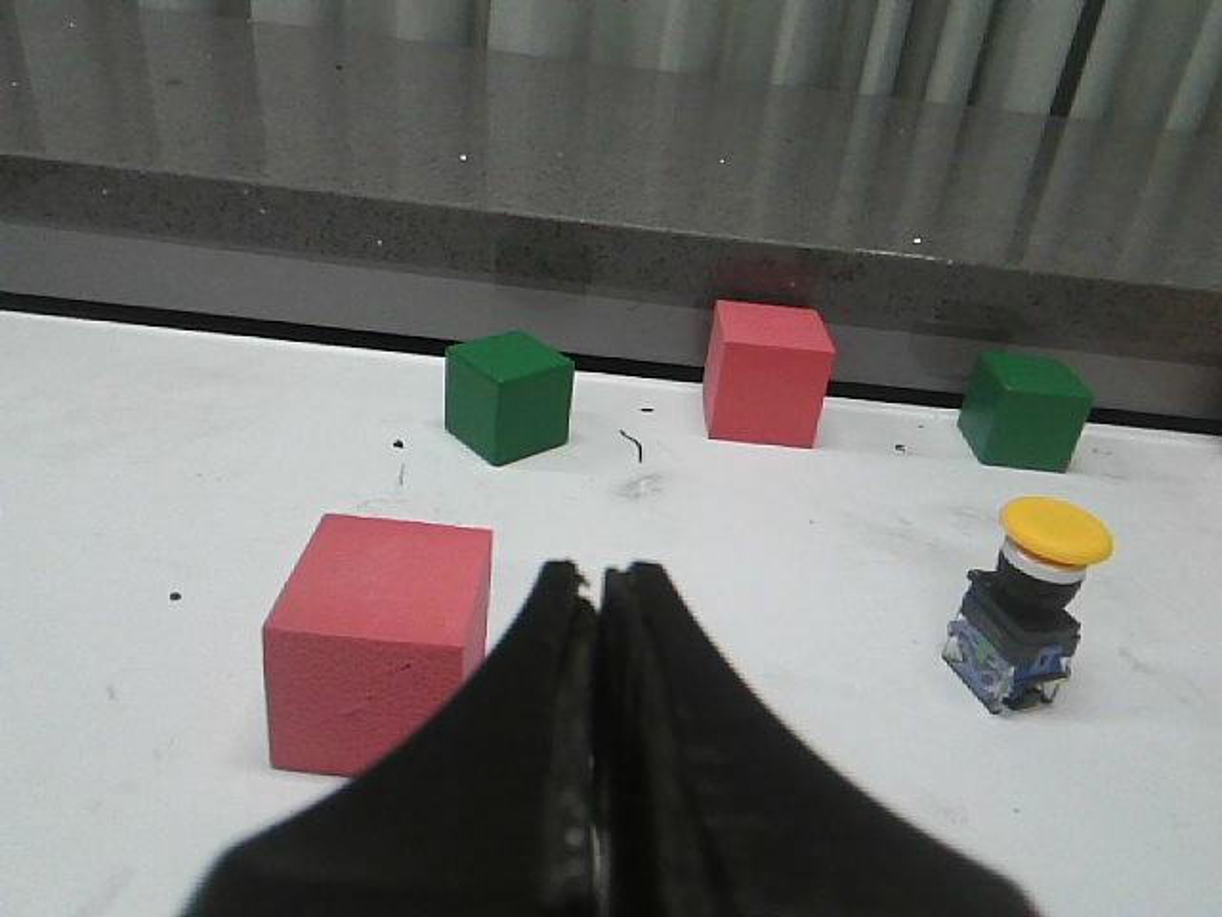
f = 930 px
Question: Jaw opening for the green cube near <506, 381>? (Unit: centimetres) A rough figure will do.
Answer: 6 cm

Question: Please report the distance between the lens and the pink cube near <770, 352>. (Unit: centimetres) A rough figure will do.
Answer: 50 cm

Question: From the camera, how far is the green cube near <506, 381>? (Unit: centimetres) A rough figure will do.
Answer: 45 cm

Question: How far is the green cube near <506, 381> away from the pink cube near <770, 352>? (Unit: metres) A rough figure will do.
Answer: 0.14 m

